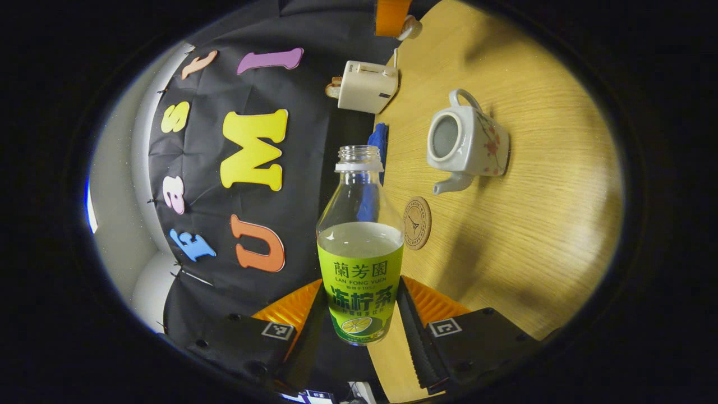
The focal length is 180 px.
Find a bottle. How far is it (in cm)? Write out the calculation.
Pixel: (360, 226)
Edges: (317, 247), (403, 243)
Size in the image = sqrt((403 - 317)^2 + (247 - 243)^2) = 86 px
Actual size: about 5.2 cm
Depth = focal length * actual size / size in the image = 180 * 5.2 / 86 = 10.9 cm
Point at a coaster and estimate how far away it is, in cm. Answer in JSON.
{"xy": [417, 212], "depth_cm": 27.7}
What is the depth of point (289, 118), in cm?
56.3
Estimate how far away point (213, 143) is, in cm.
53.6
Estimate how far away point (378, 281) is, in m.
0.100
